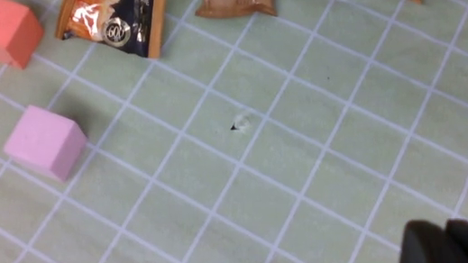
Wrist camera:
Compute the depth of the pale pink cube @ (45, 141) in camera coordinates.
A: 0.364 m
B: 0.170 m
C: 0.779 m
A
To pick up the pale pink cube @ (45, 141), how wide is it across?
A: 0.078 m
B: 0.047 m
B
